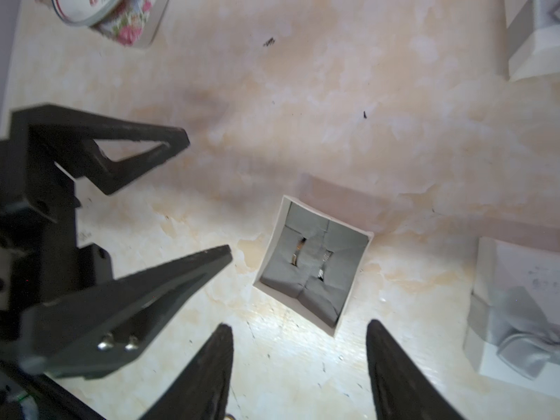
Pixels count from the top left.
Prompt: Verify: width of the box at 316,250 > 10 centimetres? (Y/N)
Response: N

